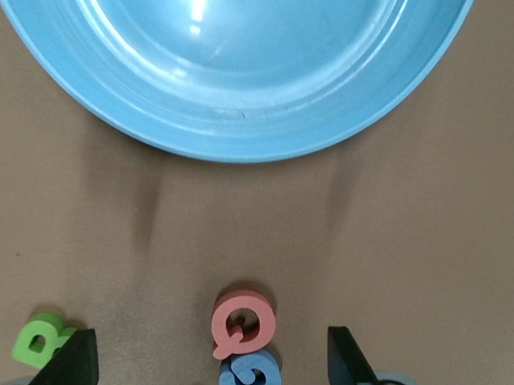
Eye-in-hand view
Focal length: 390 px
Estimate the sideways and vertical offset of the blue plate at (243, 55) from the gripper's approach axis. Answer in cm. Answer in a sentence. To center the blue plate at (243, 55) on the tool axis, the gripper moves 1.3 centimeters to the right and 11.9 centimeters up.
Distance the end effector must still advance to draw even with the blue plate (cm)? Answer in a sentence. The blue plate lies ahead of the gripper tips, along the gripper axis, by 2.6 centimeters.
